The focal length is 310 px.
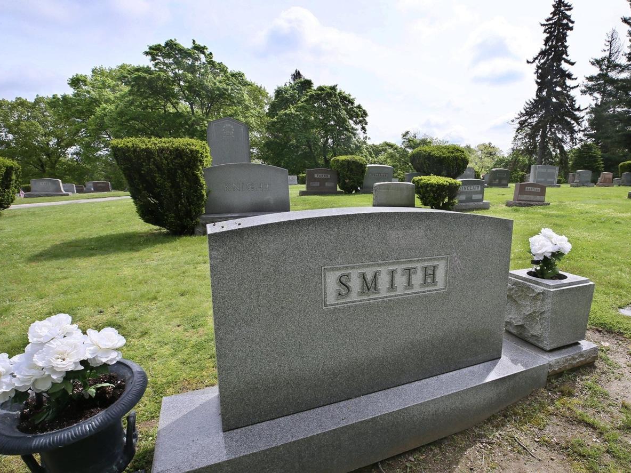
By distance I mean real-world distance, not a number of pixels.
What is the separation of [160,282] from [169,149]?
3427 mm

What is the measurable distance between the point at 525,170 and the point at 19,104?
55702mm

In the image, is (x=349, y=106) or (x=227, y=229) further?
(x=349, y=106)

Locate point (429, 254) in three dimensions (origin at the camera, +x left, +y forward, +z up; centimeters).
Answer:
(-79, 212, -12)

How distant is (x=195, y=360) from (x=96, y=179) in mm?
43055

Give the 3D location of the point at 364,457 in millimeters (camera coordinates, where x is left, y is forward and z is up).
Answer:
(-301, 1878, -1355)

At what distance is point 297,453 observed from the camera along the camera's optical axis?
172 cm

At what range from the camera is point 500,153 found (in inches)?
1855

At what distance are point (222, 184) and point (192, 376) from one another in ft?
19.3

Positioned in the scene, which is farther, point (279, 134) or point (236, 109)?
point (279, 134)

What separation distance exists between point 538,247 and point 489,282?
75cm

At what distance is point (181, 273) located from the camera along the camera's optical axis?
4.98 m

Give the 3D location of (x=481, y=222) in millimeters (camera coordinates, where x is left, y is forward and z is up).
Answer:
(-1223, 2252, 102)

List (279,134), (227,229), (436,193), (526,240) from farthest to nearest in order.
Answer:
(279,134)
(436,193)
(526,240)
(227,229)

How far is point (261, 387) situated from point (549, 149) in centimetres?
4186

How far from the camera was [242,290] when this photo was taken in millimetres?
1706

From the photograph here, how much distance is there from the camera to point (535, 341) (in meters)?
2.69

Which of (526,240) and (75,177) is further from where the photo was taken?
(75,177)

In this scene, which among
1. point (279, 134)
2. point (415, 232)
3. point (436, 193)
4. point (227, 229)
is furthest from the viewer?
point (279, 134)

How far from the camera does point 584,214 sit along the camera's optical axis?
970 cm

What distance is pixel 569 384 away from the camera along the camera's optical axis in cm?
248

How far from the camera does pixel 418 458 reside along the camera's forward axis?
1.95 meters

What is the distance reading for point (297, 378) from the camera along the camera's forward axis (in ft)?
6.26
